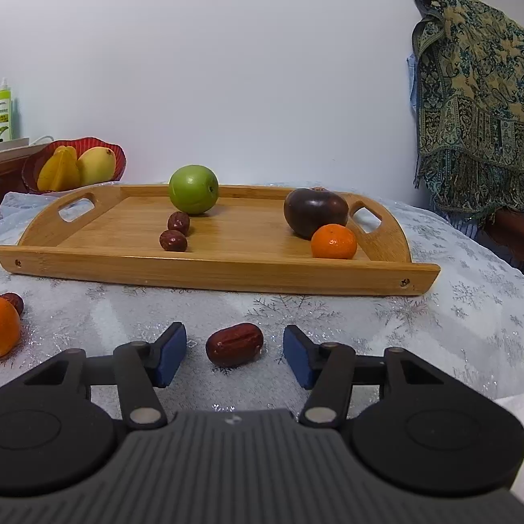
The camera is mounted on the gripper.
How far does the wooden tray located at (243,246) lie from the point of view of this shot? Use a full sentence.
In camera coordinates, the wooden tray located at (243,246) has a depth of 272 millimetres.
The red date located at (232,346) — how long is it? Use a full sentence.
The estimated length of the red date located at (232,346) is 31 millimetres.
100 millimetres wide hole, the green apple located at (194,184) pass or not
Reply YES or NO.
YES.
